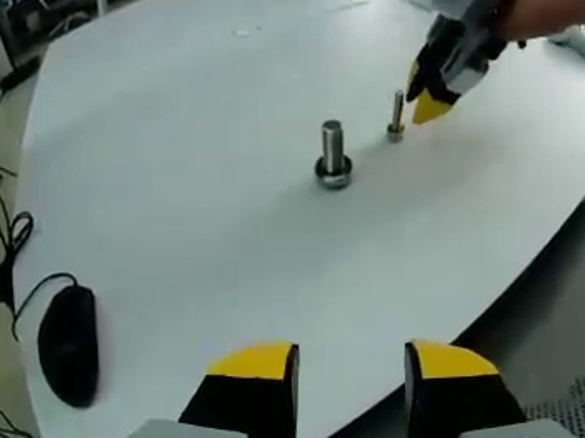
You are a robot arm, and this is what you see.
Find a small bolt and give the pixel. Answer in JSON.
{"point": [395, 115]}
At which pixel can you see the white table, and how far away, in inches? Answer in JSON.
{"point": [192, 184], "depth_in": 14.4}
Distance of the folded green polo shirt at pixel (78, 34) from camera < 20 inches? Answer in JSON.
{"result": null}
